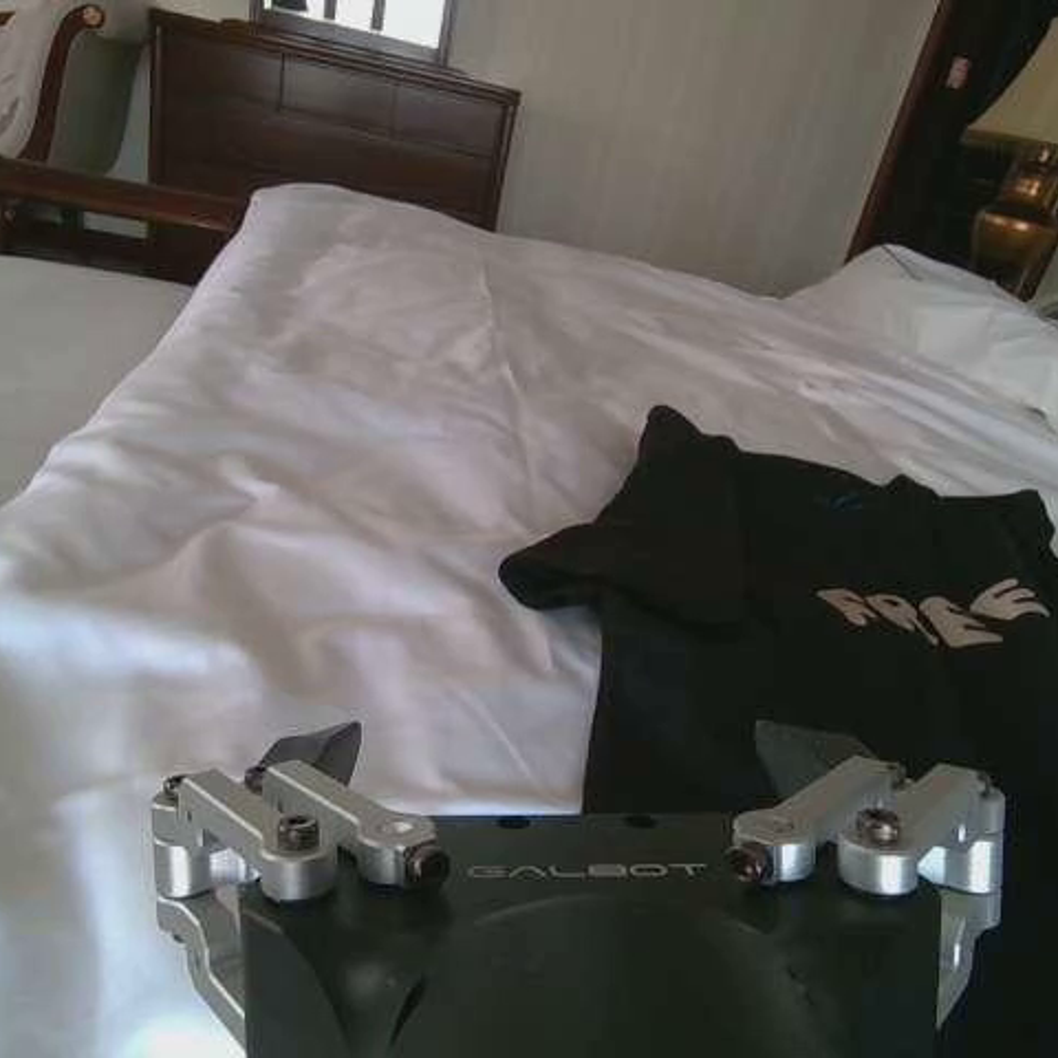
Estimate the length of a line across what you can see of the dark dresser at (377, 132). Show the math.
True span ≈ 111.6 cm
Opposite edges: (153, 95), (505, 154)
Apparent span = √((505 - 153)² + (154 - 95)²) = 357 px
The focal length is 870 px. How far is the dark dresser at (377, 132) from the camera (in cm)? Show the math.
Depth = focal length · true span / apparent span = 870 · 111.6 / 357 = 272.0 cm
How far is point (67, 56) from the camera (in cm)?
238.4
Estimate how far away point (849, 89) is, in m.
3.350
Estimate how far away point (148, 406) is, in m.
0.564
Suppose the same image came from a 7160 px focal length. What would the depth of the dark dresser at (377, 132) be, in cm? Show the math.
Depth = focal length · true span / apparent span = 7160 · 111.6 / 357 = 2238.3 cm
